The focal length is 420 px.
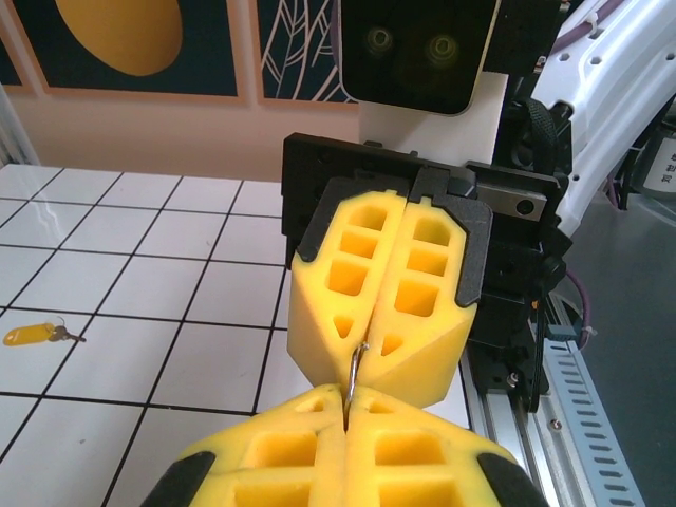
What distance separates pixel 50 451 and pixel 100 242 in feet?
0.924

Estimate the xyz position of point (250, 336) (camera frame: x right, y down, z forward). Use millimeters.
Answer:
(-91, 86, 448)

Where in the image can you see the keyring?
[354, 370]

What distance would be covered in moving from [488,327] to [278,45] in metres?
0.572

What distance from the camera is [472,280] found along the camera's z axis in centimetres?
11.0

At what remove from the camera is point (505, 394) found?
1.333 feet

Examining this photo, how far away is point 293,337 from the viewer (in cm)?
11.8

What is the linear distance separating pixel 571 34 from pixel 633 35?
0.037m

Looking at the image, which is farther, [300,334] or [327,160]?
[327,160]

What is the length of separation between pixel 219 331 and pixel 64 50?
1.699 ft

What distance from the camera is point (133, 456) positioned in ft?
1.148

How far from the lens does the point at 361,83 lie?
13.4 cm

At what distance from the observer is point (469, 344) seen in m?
0.444

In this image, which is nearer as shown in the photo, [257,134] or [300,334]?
[300,334]

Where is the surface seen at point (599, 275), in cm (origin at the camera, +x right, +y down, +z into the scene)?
(34.2, 2.5, 53.8)

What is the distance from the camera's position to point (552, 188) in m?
0.147

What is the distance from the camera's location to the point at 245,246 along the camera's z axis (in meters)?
0.556

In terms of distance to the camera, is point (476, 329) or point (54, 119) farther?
point (54, 119)
